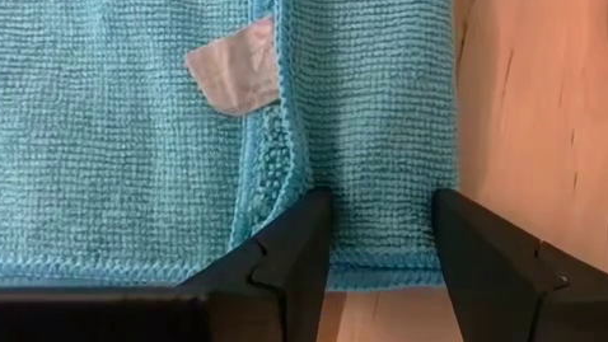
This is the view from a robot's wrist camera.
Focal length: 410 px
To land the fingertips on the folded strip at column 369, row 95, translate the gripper one centimetre to the left, three centimetres up and one centimetre forward.
